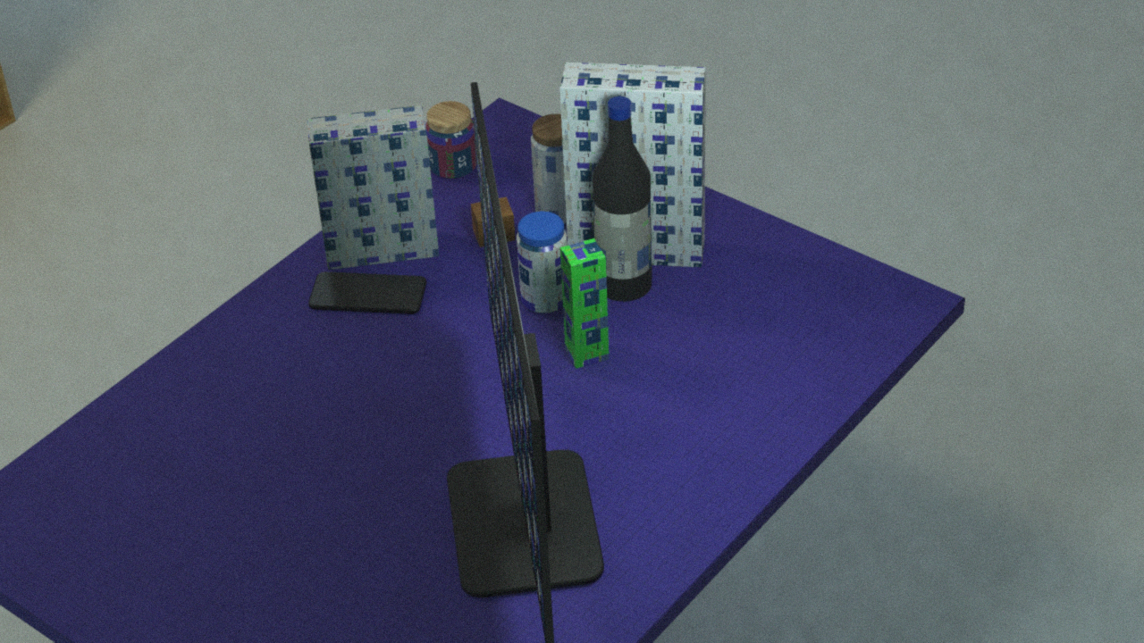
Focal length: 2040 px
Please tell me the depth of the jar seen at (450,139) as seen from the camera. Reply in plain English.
The estimated depth of the jar seen at (450,139) from the camera is 2.93 m.
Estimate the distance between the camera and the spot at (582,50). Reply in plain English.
The spot at (582,50) is at a depth of 4.35 m.
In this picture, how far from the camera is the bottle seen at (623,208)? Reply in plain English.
The range from the camera to the bottle seen at (623,208) is 2.66 m.
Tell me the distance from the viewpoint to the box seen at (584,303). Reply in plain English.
Looking through the camera, the box seen at (584,303) is about 2.60 m away.
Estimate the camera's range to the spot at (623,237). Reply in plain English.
The spot at (623,237) lies at roughly 2.69 m from the camera.
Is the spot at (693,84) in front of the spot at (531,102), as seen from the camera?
Yes
